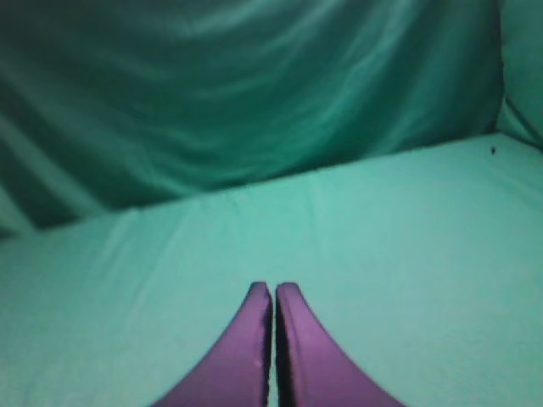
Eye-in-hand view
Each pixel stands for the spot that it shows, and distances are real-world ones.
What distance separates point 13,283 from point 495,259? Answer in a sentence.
The distance from point 13,283 to point 495,259 is 68.7 centimetres.
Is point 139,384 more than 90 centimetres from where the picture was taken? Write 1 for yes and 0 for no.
0
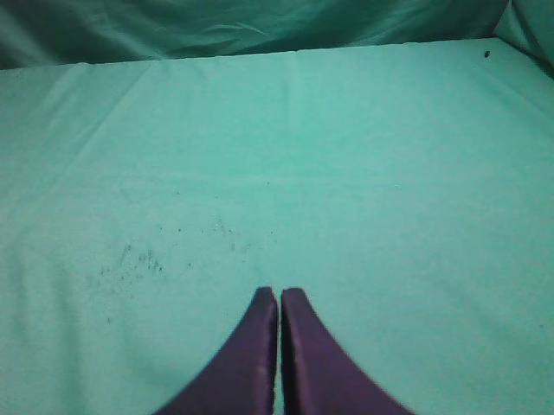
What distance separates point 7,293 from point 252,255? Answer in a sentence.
The distance from point 7,293 to point 252,255 is 18.2 centimetres.
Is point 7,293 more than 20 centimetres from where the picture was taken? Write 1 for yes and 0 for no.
1
